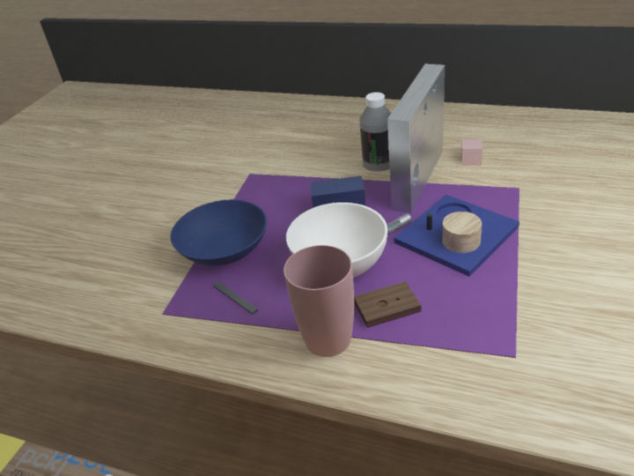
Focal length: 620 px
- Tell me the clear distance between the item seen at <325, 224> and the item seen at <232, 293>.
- approximately 8 centimetres
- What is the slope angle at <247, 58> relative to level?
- approximately 90 deg
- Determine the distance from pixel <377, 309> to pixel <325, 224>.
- approximately 18 centimetres
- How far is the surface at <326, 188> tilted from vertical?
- approximately 90 deg
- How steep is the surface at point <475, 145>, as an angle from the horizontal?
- approximately 2 deg
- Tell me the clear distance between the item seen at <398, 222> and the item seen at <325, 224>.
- approximately 3 centimetres
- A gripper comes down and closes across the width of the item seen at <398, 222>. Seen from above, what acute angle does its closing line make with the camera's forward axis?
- approximately 36 deg
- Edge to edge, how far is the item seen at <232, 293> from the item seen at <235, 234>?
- approximately 2 centimetres
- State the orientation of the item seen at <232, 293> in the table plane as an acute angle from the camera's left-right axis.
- approximately 46 deg
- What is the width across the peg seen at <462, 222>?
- approximately 5 centimetres
